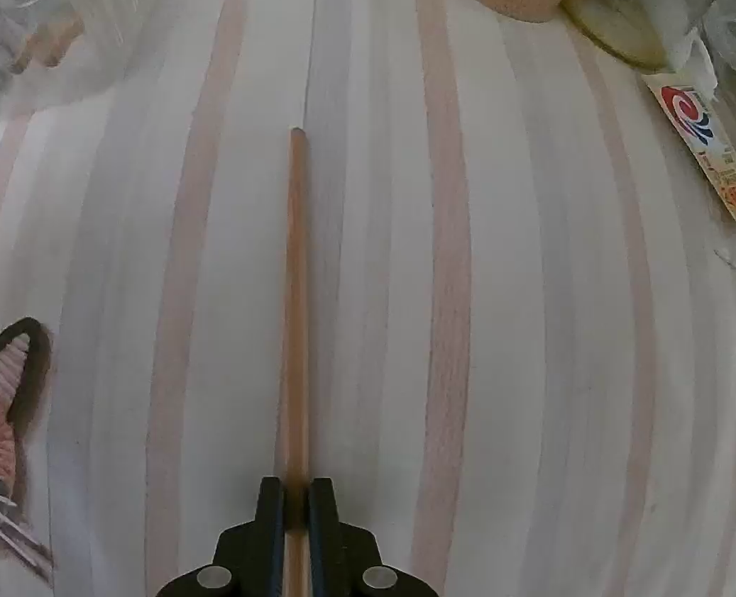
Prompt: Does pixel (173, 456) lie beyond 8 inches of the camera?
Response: no

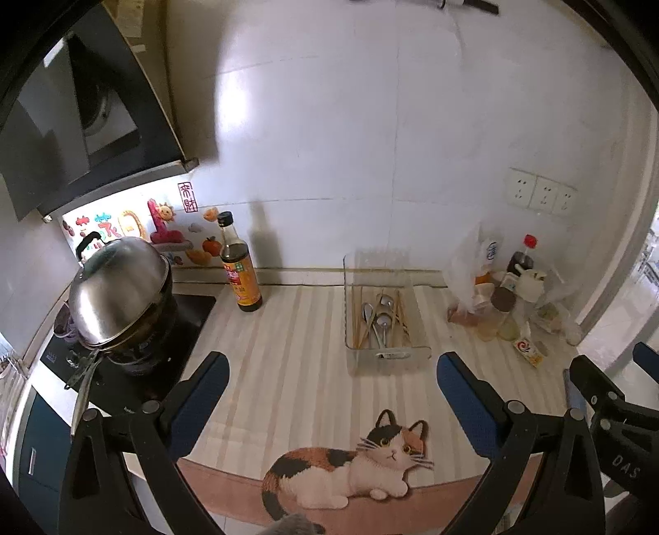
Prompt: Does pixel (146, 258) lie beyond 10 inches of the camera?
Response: yes

